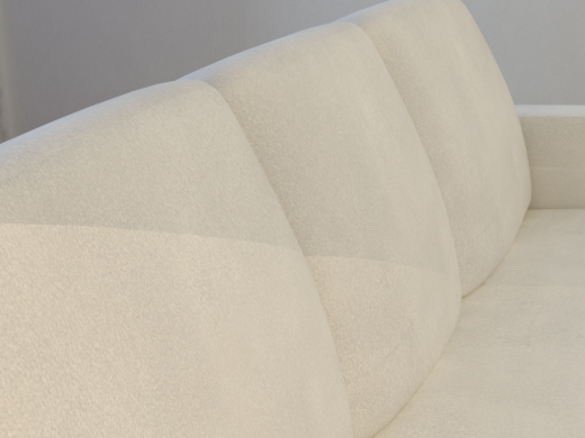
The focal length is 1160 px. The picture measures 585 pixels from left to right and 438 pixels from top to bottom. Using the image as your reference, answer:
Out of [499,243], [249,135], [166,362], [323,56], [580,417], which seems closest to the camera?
[166,362]

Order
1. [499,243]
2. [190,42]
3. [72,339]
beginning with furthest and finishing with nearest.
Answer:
1. [190,42]
2. [499,243]
3. [72,339]

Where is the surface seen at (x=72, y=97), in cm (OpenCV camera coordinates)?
(-95, -53, 499)

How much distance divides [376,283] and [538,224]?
971 mm

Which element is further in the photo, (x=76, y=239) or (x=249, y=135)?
(x=249, y=135)

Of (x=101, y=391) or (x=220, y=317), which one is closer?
(x=101, y=391)

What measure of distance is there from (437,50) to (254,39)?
2.62m

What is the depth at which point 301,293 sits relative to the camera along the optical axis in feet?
4.26

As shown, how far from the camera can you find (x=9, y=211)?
92cm

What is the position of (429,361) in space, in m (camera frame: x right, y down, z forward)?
(0.19, 0.20, 1.65)

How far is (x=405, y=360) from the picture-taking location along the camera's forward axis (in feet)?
5.10

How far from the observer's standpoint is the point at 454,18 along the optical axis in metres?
2.28

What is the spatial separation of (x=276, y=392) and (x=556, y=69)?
331 centimetres

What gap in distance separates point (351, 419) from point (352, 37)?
0.61m

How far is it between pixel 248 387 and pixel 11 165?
32 cm

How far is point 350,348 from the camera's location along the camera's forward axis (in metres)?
1.44

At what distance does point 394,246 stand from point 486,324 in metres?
0.34

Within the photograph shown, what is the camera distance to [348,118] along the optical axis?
1.59 m

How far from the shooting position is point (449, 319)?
1.77 metres

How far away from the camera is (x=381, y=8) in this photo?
200 centimetres

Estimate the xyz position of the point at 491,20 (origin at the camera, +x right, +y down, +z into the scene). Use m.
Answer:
(0.72, -0.72, 4.29)

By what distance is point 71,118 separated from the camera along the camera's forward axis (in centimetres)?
110

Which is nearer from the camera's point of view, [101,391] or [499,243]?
[101,391]
